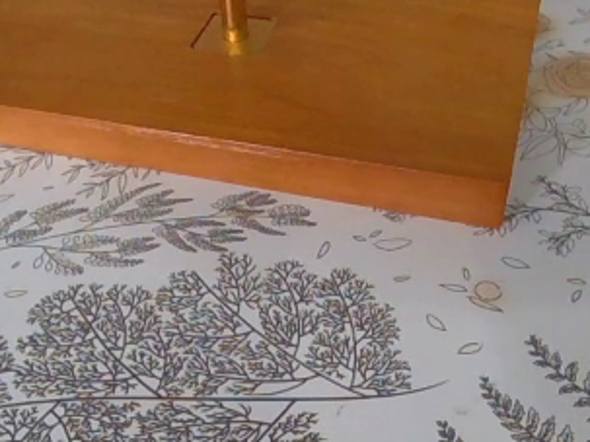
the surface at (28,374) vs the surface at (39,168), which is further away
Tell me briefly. That's the surface at (39,168).
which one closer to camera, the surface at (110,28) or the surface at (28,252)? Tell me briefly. The surface at (28,252) sits closer.
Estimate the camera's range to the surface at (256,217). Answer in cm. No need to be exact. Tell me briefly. It's about 24 cm away.
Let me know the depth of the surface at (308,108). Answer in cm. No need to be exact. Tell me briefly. Estimated at 26 cm.
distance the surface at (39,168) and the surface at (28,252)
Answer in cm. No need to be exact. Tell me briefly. About 4 cm apart.
